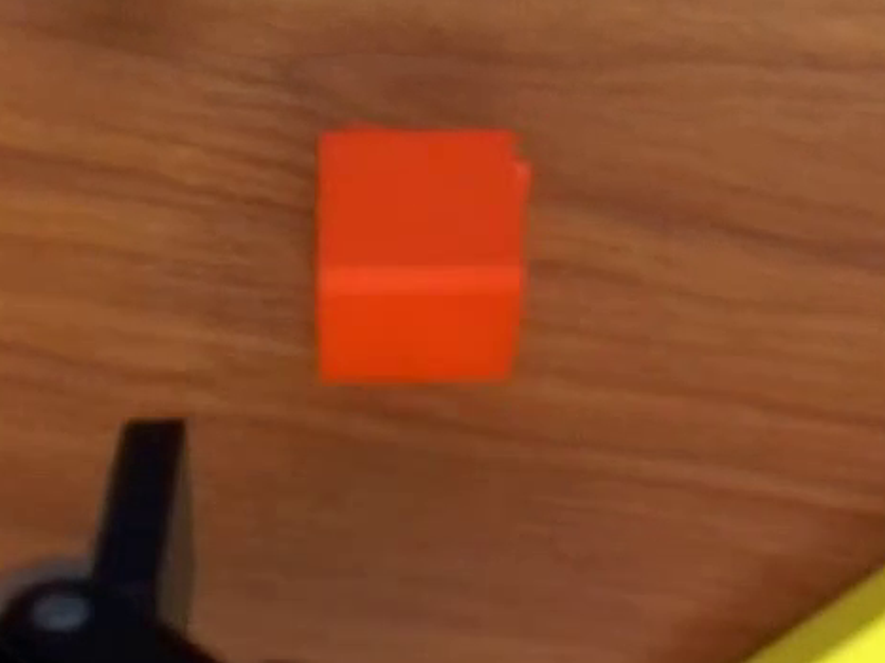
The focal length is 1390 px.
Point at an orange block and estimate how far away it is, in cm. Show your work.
Location: (425, 190)
Opposite edges: (421, 380), (424, 130)
Size in the image = √((424 - 421)² + (380 - 130)²) = 250 px
Real size ≈ 4.1 cm
Depth = focal length · real size / size in the image = 1390 · 4.1 / 250 = 22.8 cm
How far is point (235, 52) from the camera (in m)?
0.245
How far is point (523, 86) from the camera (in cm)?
24.6
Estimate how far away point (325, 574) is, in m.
0.270
